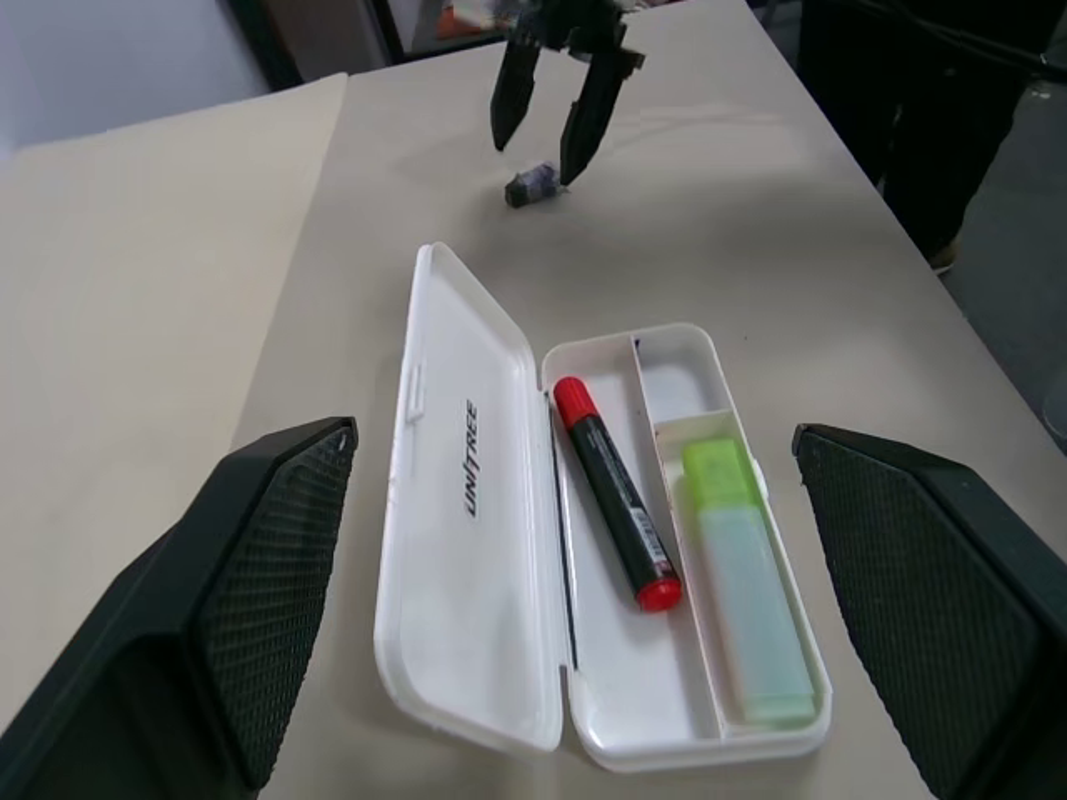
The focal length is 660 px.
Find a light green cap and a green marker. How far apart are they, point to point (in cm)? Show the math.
Light green cap: pixel (717, 467), depth ≈ 25.5 cm
Green marker: pixel (772, 684), depth ≈ 20.4 cm
Offset in the image plane ≈ 6.3 cm
Depth offset = 25.5 − 20.4 = 5.1 cm
Total distance = √(offset in the image plane² + depth offset²) = √(6.3² + 5.1²) = 8.1 cm
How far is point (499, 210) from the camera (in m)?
0.412
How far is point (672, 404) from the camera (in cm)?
28.9
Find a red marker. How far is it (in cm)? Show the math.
Location: (654, 579)
Edge pixels: (597, 502), (633, 485)
Span in the image = √((633 − 597)² + (502 − 485)²) = 40 px
True span ≈ 1.5 cm
Depth = focal length × true span / span in the image = 660 × 1.5 / 40 = 24.8 cm
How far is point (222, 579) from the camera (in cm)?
6.0
